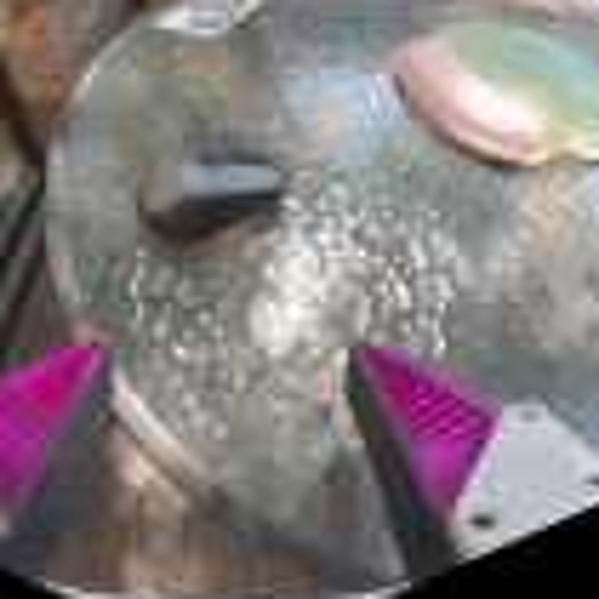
What's the range from the camera to the point at <2, 219>? Use millimeters. Number only.
684
distance the point at <561, 88> and the point at <2, 219>
Use millimeters. Number only.
782
The point at <276, 350> vs the point at <225, 105>: is the first one farther from the camera? Yes or no?
no
